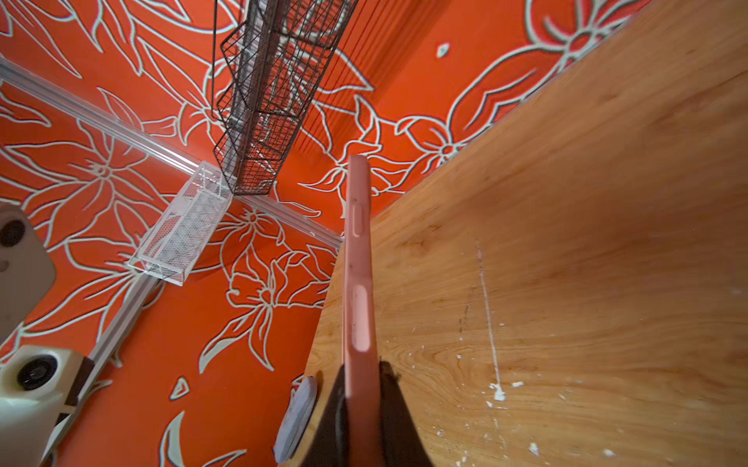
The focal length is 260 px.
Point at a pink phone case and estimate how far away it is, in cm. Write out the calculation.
Location: (359, 336)
Endpoints: (343, 311), (373, 310)
Apparent span = √((373 − 343)² + (311 − 310)²) = 30 px
True span ≈ 1.0 cm
Distance = focal length × true span ÷ apparent span = 260 × 1.0 ÷ 30 = 8.7 cm
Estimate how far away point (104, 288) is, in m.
0.584
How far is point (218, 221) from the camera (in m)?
0.698
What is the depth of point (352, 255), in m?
0.101
